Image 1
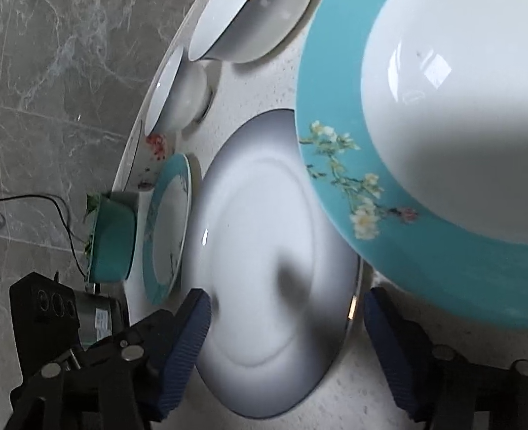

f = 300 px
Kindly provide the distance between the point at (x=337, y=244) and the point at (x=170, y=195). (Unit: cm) 29.3
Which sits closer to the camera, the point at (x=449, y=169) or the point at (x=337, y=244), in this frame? point at (x=449, y=169)
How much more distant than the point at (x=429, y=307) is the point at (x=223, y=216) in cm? 15.0
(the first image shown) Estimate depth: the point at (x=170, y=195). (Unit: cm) 38.7
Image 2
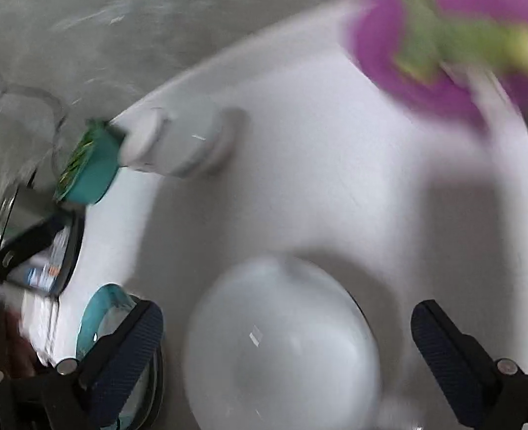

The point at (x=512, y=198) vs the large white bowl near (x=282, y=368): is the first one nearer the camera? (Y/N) Y
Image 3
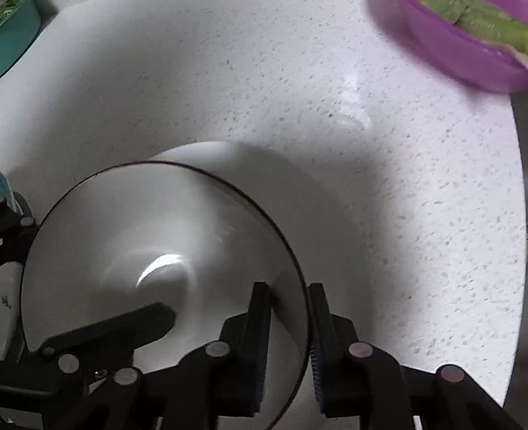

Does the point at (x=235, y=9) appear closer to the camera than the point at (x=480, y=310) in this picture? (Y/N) N
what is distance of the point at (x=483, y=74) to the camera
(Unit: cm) 16.6
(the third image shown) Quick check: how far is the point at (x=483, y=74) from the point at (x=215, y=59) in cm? 22.7
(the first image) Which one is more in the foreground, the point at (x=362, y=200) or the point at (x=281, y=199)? point at (x=362, y=200)
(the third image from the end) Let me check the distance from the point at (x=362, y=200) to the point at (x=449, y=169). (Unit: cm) 3.9
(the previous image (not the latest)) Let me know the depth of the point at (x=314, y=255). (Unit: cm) 26.8
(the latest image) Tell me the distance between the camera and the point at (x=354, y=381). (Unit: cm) 6.8
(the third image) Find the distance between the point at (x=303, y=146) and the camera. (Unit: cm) 20.5
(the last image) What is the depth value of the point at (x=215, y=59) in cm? 24.8
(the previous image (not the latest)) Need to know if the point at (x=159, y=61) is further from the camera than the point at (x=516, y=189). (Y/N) Y
